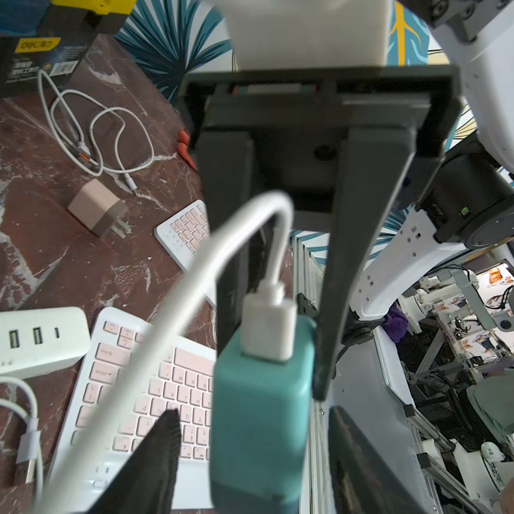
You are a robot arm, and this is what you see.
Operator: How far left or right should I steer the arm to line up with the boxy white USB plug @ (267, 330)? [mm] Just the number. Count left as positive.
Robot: -4
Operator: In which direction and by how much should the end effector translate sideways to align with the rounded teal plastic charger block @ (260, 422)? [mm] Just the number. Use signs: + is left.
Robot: -2
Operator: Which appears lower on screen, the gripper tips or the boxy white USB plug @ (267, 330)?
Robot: the gripper tips
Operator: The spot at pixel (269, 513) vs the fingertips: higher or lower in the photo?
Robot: lower
